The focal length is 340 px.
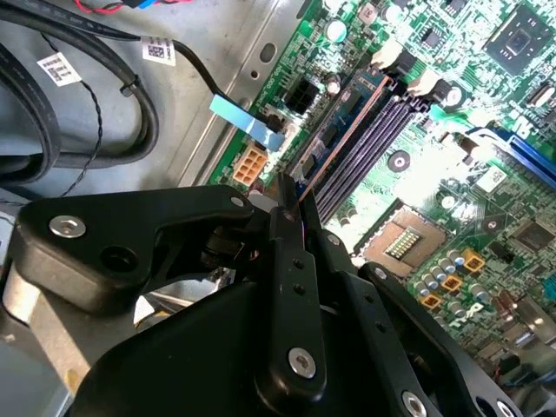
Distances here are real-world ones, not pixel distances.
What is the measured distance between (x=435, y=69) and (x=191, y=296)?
19.7cm

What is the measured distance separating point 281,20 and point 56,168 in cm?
14.3

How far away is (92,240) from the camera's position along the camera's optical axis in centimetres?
6.9

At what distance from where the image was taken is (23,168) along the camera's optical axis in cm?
16.5

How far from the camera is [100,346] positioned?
0.204 ft

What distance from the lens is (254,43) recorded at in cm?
16.2

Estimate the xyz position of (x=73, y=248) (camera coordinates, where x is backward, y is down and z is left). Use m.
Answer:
(-0.065, 0.008, 0.039)

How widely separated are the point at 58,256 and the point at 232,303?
3.7 centimetres

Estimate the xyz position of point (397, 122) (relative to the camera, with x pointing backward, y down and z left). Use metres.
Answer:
(-0.164, -0.041, -0.057)

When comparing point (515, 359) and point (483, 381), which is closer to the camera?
point (483, 381)

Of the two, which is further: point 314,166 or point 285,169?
point 285,169

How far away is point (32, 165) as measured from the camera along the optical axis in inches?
6.47

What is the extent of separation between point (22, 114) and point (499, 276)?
11.56 inches

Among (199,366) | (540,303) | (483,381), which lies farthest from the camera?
(540,303)

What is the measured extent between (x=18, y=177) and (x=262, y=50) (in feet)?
0.436

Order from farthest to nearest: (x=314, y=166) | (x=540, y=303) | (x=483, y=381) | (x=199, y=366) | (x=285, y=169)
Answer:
(x=540, y=303) → (x=285, y=169) → (x=314, y=166) → (x=483, y=381) → (x=199, y=366)

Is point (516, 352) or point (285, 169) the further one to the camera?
point (516, 352)

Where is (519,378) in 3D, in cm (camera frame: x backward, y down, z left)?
(-21.7, 10.9, -15.5)

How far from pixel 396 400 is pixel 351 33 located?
0.142 meters

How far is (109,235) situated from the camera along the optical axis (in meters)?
0.073

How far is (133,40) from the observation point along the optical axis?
147 millimetres

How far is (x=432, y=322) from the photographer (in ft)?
0.336

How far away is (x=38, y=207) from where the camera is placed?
0.070m
